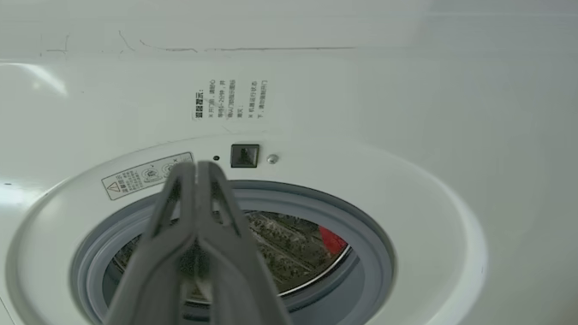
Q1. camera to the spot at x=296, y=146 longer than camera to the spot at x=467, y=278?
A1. No.

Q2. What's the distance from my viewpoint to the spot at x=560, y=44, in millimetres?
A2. About 308 millimeters.

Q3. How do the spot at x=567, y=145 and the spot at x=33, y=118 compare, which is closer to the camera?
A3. The spot at x=33, y=118.

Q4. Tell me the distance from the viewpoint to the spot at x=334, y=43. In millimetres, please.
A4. About 277 millimeters.

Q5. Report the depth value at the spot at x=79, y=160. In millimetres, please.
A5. About 288 millimeters.

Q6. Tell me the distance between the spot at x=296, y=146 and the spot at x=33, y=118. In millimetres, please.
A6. About 196 millimeters.

